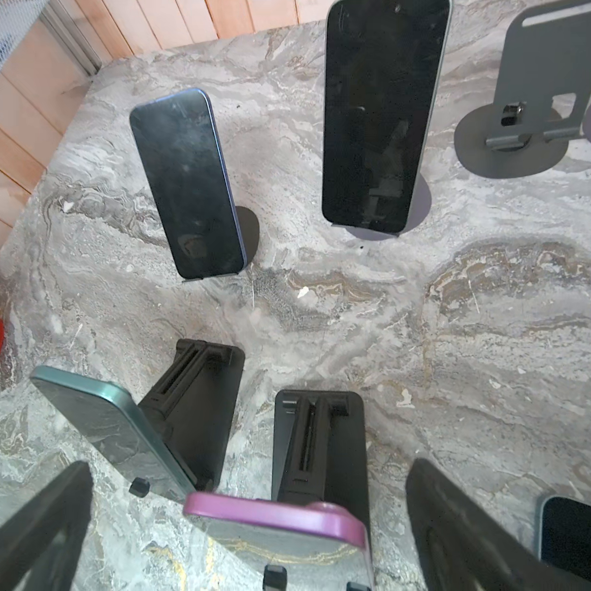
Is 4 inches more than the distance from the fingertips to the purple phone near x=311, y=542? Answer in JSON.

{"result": true}

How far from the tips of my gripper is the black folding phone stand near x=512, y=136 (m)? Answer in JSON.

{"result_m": 0.306}

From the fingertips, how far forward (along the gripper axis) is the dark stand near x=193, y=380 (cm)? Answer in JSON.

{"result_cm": 15.1}

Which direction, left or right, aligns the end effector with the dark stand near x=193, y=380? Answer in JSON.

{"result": "left"}

